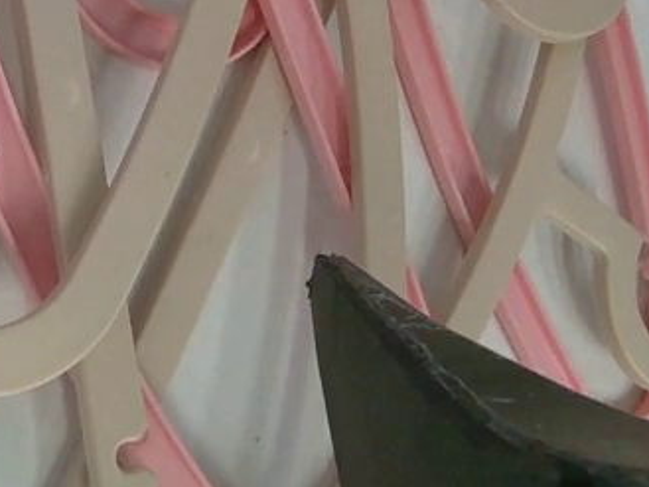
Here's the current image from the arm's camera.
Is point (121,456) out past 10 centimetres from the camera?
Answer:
yes
